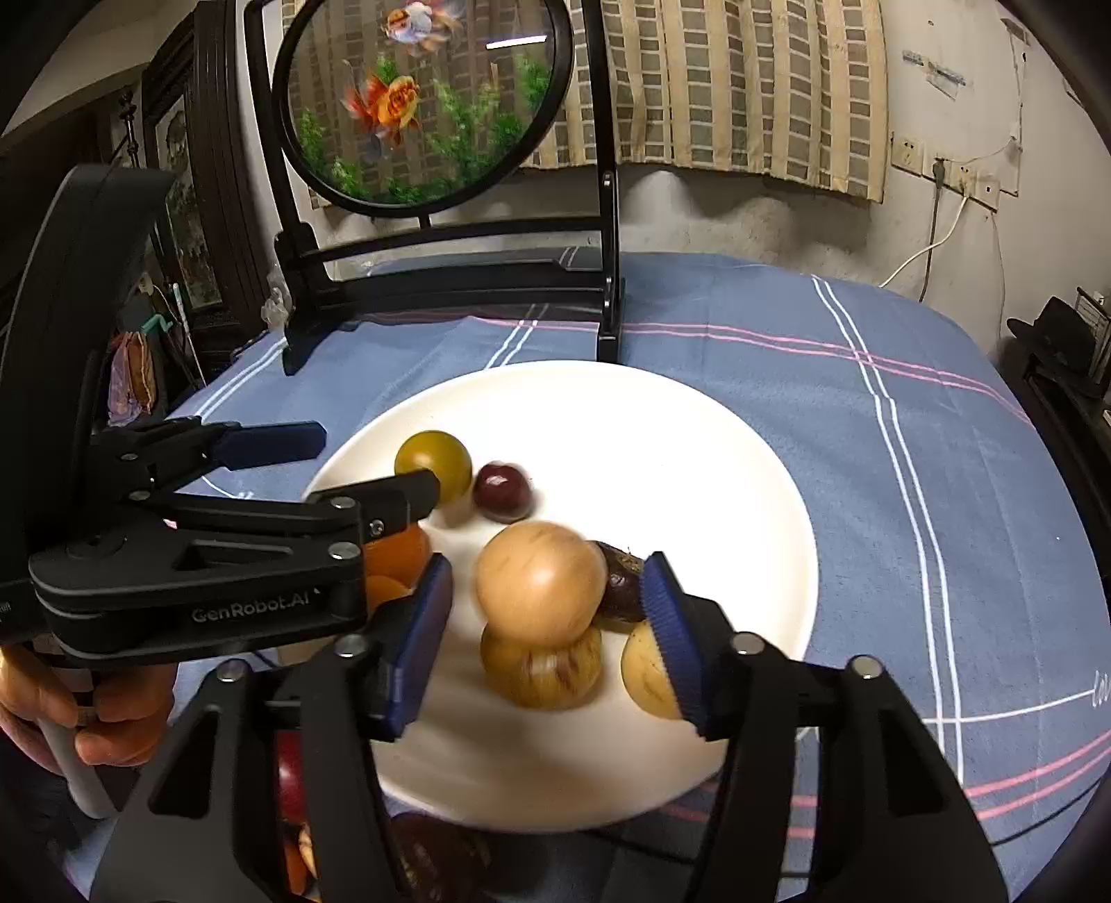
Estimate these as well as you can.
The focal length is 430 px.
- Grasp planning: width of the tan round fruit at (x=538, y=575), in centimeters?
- 4.2 cm
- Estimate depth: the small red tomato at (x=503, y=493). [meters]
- 0.207 m
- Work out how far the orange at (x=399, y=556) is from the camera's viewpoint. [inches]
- 7.0 in
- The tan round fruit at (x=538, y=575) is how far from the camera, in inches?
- 5.0 in
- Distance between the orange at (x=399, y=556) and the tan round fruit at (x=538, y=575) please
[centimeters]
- 8.3 cm
